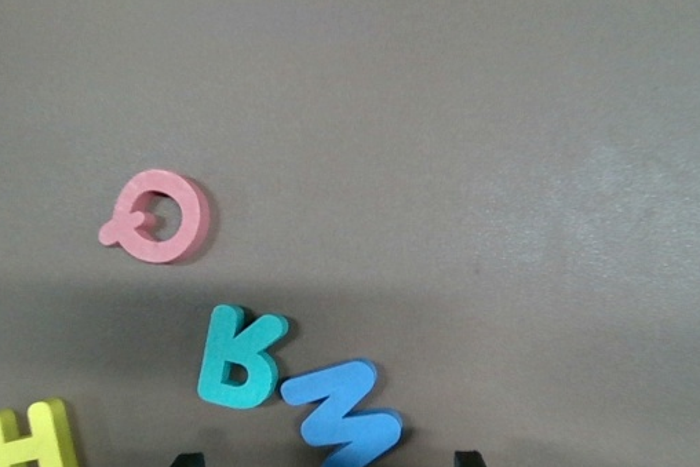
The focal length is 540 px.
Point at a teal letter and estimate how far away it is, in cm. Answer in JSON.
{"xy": [229, 347], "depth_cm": 18.2}
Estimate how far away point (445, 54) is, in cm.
18.1
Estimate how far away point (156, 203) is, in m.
0.192
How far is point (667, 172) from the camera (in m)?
0.173
